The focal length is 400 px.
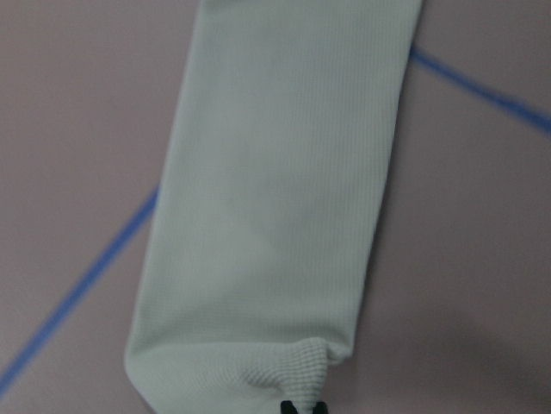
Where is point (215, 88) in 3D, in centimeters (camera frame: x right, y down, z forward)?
(-3.9, -7.8, 26.0)

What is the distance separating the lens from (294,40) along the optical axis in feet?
0.843

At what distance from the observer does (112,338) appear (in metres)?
0.227

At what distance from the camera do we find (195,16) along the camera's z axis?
10.93 inches

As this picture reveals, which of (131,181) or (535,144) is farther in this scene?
(131,181)

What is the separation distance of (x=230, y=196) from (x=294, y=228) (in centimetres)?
4.4

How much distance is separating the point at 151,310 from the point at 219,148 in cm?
10.3

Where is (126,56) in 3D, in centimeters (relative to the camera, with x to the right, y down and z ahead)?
(-10.5, -10.7, 28.1)

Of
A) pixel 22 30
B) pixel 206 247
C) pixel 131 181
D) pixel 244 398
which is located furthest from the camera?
pixel 22 30

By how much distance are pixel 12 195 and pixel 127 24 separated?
0.144 meters

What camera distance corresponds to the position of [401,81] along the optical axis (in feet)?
0.768

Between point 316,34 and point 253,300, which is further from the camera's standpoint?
point 316,34

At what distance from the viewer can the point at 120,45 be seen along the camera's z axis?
285mm

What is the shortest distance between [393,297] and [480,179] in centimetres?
7.7

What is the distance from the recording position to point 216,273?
0.739 ft

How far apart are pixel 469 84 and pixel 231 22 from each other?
15.6 centimetres

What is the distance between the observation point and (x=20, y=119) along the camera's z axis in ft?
0.933

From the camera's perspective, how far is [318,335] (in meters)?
0.206

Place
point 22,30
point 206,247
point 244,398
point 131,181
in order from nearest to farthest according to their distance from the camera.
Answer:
point 244,398 < point 206,247 < point 131,181 < point 22,30

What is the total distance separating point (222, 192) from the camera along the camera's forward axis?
23.9 centimetres

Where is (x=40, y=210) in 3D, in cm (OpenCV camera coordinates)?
(-15.4, 0.1, 26.1)

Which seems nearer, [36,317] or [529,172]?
[529,172]

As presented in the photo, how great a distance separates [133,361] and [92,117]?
6.38 inches
